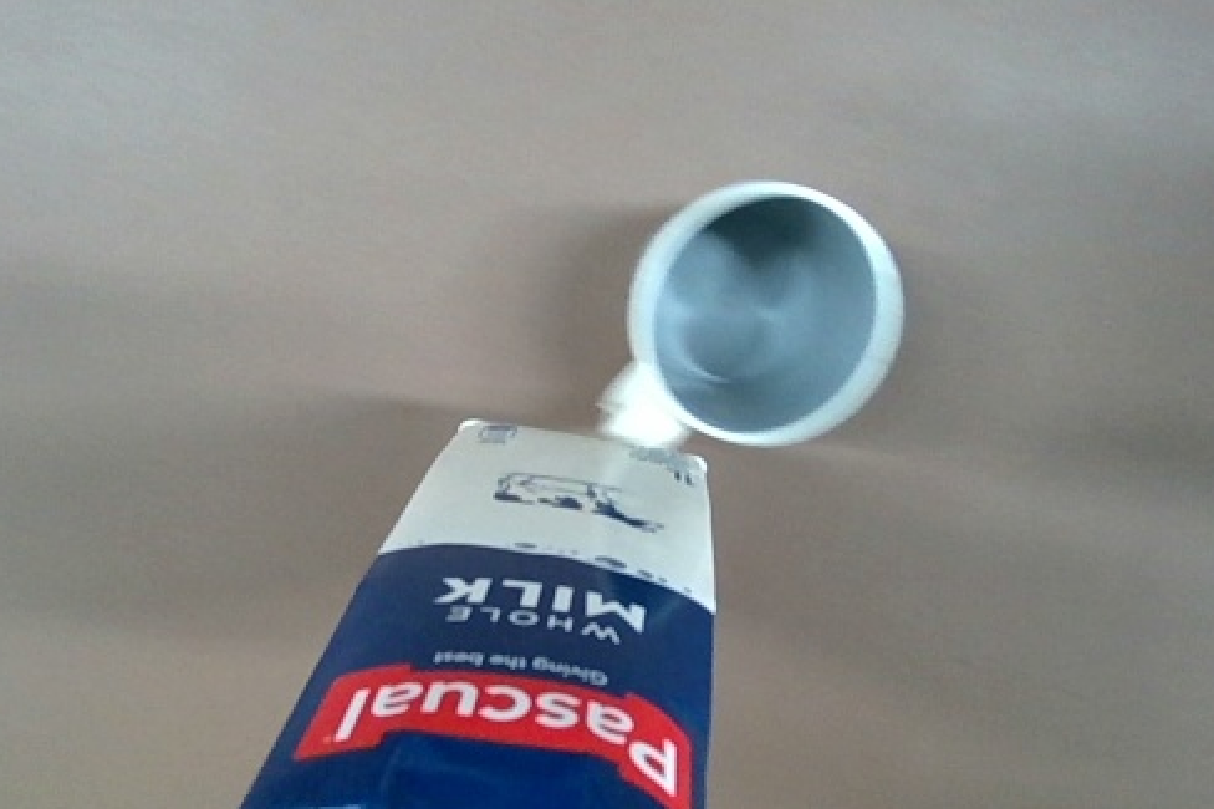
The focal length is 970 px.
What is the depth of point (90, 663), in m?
0.465
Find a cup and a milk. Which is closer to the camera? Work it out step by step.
Cup: at (764, 317), depth ~ 39.4 cm
Milk: at (521, 715), depth ~ 13.2 cm
Depths: 13.2 < 39.4
Answer: milk
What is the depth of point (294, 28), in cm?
37.5
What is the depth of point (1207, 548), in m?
0.416
